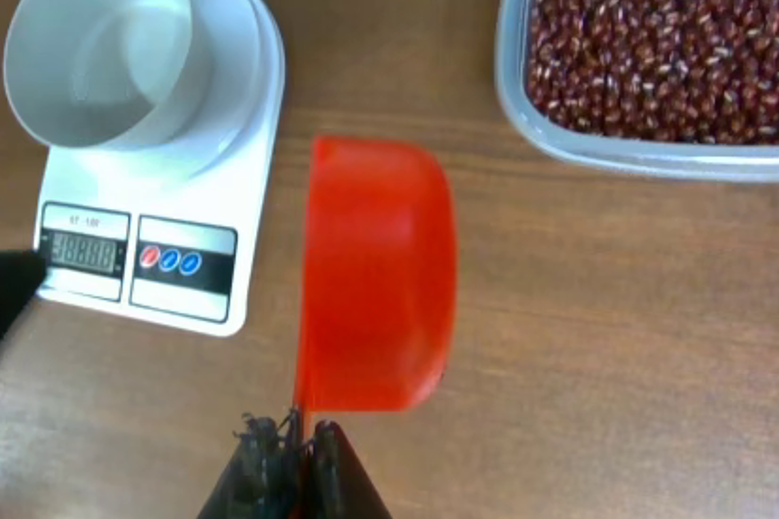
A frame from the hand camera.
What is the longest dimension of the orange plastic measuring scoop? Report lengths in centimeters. 4.5 cm
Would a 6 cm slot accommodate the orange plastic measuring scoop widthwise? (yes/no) yes
